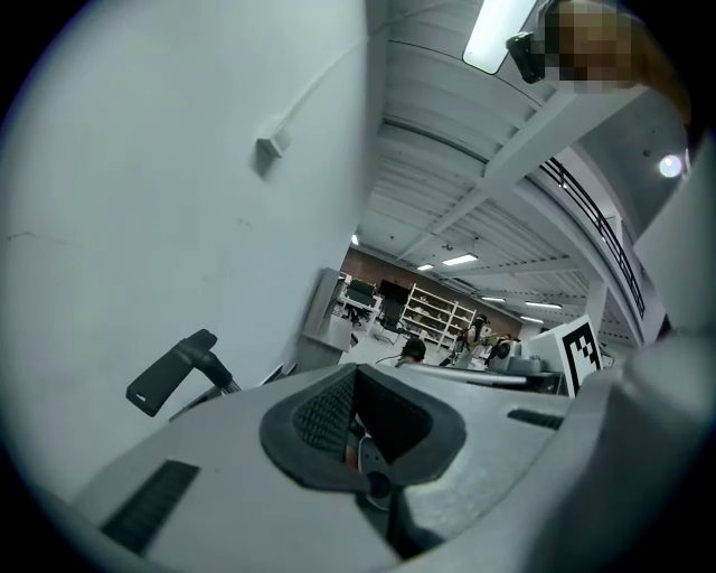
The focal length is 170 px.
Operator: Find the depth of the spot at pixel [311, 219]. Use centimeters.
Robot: Looks like 88.9 cm.
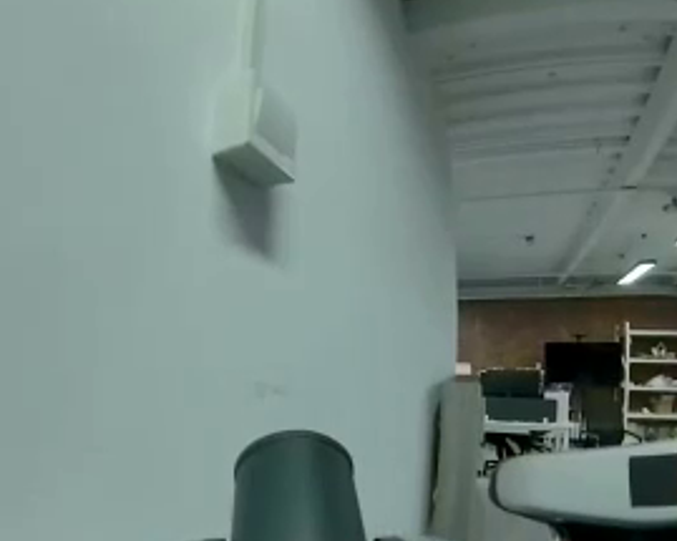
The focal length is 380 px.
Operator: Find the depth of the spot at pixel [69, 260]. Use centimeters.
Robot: Looks like 20.6 cm.
